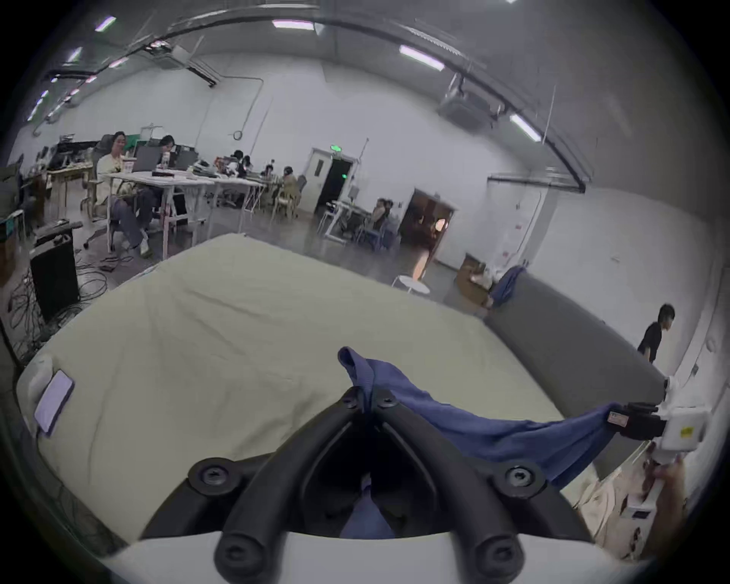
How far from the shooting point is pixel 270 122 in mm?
5081

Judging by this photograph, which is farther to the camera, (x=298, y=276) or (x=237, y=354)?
(x=298, y=276)

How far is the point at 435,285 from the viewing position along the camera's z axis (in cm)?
451.2

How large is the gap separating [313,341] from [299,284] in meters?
0.38

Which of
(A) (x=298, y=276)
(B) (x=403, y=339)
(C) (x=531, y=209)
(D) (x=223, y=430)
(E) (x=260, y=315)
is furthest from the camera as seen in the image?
(C) (x=531, y=209)

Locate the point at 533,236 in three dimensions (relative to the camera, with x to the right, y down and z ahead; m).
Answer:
(5.863, -1.959, 5.947)

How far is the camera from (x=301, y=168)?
5873 millimetres

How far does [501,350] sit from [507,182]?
689.2 centimetres

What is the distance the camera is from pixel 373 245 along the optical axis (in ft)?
16.08

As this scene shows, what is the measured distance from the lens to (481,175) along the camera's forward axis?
246.04 inches

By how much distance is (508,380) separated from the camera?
868 mm

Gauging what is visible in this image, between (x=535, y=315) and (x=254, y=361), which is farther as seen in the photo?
(x=535, y=315)

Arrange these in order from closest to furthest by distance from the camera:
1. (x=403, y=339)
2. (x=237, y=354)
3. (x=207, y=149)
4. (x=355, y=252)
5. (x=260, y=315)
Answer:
(x=237, y=354) < (x=260, y=315) < (x=403, y=339) < (x=355, y=252) < (x=207, y=149)

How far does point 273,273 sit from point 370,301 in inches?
19.55

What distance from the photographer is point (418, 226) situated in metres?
7.35

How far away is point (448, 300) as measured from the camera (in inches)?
151.62

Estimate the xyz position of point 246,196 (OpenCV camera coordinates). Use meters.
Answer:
(-1.414, -1.142, 2.171)

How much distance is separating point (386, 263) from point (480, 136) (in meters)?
6.16

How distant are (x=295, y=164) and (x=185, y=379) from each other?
280.31 inches

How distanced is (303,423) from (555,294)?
145.1 centimetres

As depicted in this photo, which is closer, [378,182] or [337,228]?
[337,228]

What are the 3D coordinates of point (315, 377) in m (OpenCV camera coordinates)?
(-0.129, 0.220, 0.527)

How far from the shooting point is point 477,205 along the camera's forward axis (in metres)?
6.70
